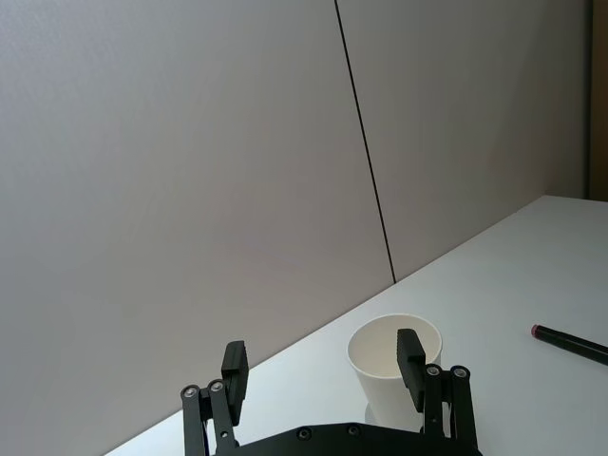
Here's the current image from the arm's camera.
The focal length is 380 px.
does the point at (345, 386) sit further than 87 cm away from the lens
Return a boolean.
False
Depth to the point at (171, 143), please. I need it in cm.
43 cm
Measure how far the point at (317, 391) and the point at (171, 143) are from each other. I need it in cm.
34 cm
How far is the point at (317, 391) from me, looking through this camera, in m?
0.46 m
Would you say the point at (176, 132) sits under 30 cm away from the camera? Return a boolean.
False
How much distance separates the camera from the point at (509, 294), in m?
0.53 m
